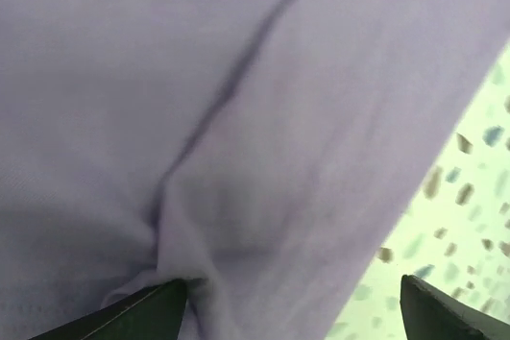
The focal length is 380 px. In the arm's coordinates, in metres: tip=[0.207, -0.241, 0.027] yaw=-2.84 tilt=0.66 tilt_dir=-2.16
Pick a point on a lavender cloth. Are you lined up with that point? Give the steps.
Lavender cloth: pixel (232, 140)
Going straight down, the gripper lands at: (266, 258)
Offset right in the picture ≈ -0.012 m
Offset up in the picture ≈ 0.053 m
Picture right, in the arm's axes = (cos(yaw), sin(yaw)) = (cos(-2.84), sin(-2.84)) = (-0.955, -0.297)
Picture up, in the arm's axes = (-sin(yaw), cos(yaw)) = (0.297, -0.955)
Move = offset right × picture right + offset up × picture up = -0.012 × (-0.955, -0.297) + 0.053 × (0.297, -0.955) = (0.027, -0.047) m
Target = tip + move = (0.207, -0.241) + (0.027, -0.047) = (0.234, -0.288) m
Length of the move = √(0.027² + (-0.047)²) = 0.054 m
Lined up (within 0.02 m)? 0.054 ≥ 0.02, so no
